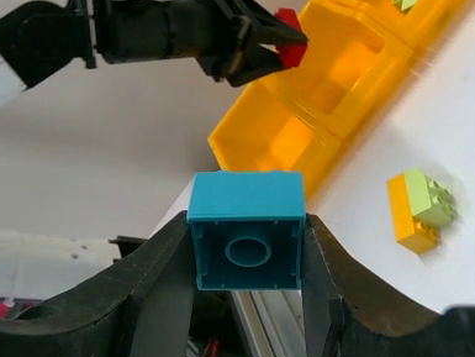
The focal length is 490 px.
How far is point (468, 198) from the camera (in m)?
0.400
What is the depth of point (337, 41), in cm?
65.4
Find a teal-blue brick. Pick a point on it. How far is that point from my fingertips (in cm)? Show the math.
Where the fingertips would meet: pixel (248, 224), depth: about 14.9 cm
Teal-blue brick: pixel (247, 215), depth: about 12.9 cm
Forward = object depth - fingertip depth = 12.9 - 14.9 = -2.0 cm
Right of the fingertips: about 0.1 cm
Down from the fingertips: about -0.5 cm
Distance = sqrt(forward^2 + right^2 + down^2) = sqrt((-2.0)^2 + 0.1^2 + (-0.5)^2) = 2.1 cm
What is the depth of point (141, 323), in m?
0.082
